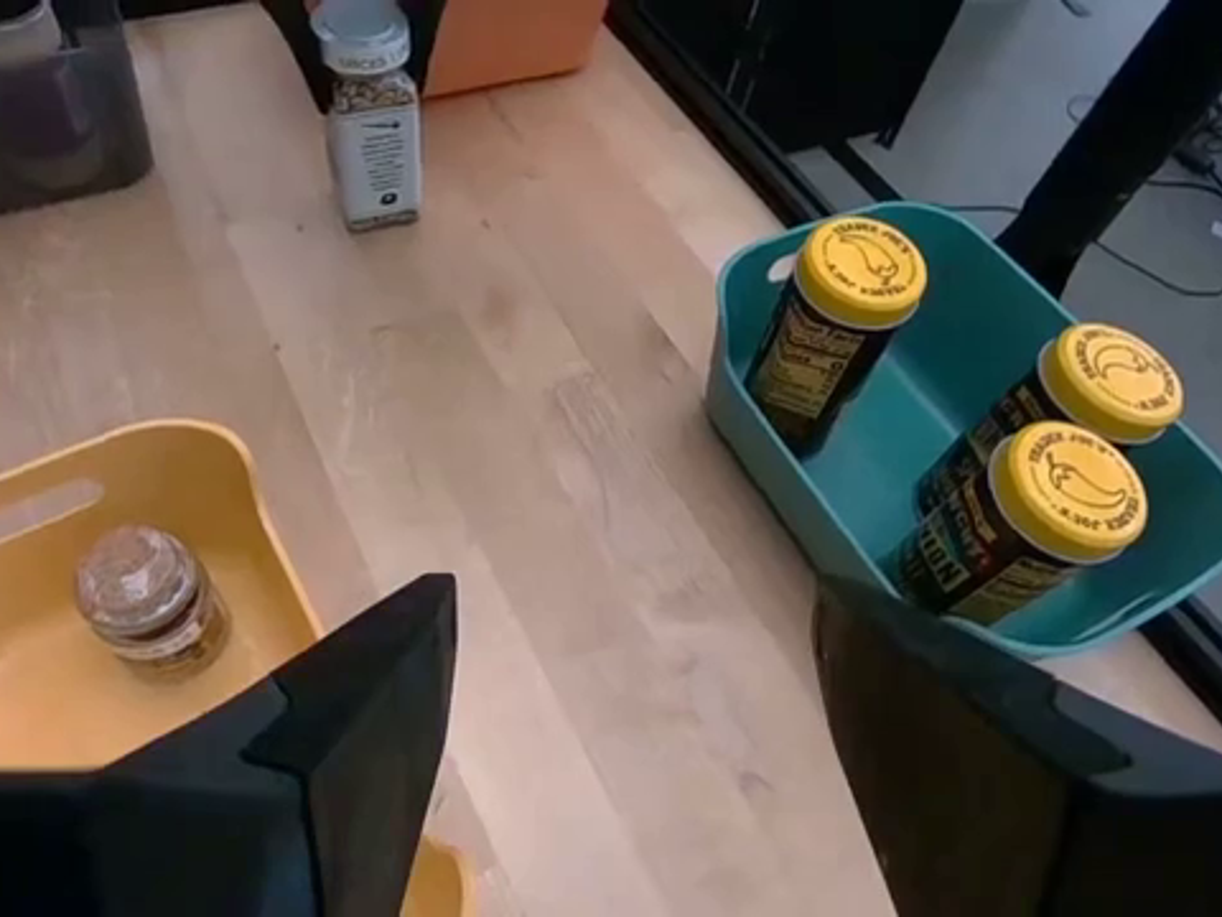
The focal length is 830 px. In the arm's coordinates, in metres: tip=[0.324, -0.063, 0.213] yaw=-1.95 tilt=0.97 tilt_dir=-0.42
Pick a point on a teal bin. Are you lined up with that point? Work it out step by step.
Teal bin: pixel (963, 352)
Going straight down, the gripper lands at: (555, 872)
Offset right in the picture ≈ 0.199 m
Offset up in the picture ≈ 0.228 m
Picture right, in the arm's axes = (cos(yaw), sin(yaw)) = (cos(-1.95), sin(-1.95)) = (-0.370, -0.929)
Picture up, in the arm's axes = (-sin(yaw), cos(yaw)) = (0.929, -0.370)
Move = offset right * picture right + offset up * picture up = 0.199 * (-0.370, -0.929) + 0.228 * (0.929, -0.370) = (0.138, -0.269) m
New position = tip + move = (0.324, -0.063) + (0.138, -0.269) = (0.462, -0.332) m
Length of the move = sqrt(0.138^2 + (-0.269)^2) = 0.302 m
Lined up (within 0.02 m)? 0.302 >= 0.02, so no
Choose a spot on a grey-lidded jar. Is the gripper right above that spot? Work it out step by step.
Grey-lidded jar: pixel (148, 597)
Going straight down, the gripper lands at: (555, 872)
Offset right in the picture ≈ -0.136 m
Offset up in the picture ≈ 0.069 m
Picture right, in the arm's axes = (cos(yaw), sin(yaw)) = (cos(-1.95), sin(-1.95)) = (-0.370, -0.929)
Picture up, in the arm's axes = (-sin(yaw), cos(yaw)) = (0.929, -0.370)
Move = offset right * picture right + offset up * picture up = -0.136 * (-0.370, -0.929) + 0.069 * (0.929, -0.370) = (0.114, 0.101) m
New position = tip + move = (0.324, -0.063) + (0.114, 0.101) = (0.438, 0.038) m
Length of the move = sqrt(0.114^2 + 0.101^2) = 0.152 m
Lined up (within 0.02 m)? 0.152 >= 0.02, so no
